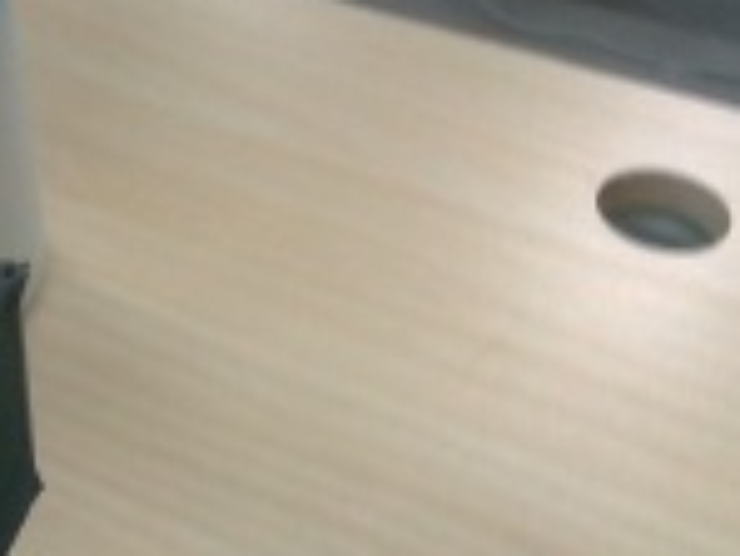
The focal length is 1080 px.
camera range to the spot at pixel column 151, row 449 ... 31.6 centimetres
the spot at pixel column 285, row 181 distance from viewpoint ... 40.9 centimetres
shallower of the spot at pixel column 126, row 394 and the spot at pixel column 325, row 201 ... the spot at pixel column 126, row 394
